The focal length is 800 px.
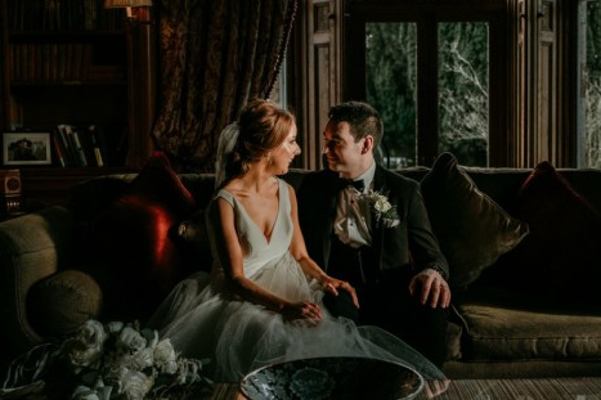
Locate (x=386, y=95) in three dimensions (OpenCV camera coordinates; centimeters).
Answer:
(61, -73, 558)

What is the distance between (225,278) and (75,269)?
62cm

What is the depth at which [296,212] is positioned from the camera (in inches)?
114

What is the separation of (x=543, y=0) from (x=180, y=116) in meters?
2.52

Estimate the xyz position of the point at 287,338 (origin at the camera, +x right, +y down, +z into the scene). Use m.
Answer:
(-0.04, 0.38, 2.21)

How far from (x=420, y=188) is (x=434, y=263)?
40cm

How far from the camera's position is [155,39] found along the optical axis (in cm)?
481

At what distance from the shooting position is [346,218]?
9.85 ft

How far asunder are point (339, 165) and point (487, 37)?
2947 millimetres

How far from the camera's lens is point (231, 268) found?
255cm

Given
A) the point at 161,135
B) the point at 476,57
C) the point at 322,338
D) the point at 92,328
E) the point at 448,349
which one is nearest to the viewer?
the point at 92,328

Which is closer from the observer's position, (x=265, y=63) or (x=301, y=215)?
(x=301, y=215)

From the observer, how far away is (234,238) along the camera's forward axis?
2.60 metres

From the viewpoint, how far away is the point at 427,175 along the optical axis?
3237 millimetres

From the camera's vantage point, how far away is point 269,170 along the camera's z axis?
9.04ft

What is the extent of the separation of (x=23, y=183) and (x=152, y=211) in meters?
2.01

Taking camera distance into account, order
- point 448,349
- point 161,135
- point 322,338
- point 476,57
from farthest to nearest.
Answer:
point 476,57, point 161,135, point 448,349, point 322,338

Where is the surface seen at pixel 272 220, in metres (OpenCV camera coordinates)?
(-0.10, 0.07, 2.78)

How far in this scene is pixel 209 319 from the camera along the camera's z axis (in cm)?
244

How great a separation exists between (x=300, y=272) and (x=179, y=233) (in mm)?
521

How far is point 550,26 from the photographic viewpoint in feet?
17.4

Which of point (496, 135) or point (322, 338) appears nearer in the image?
point (322, 338)

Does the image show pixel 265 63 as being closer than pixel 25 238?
No
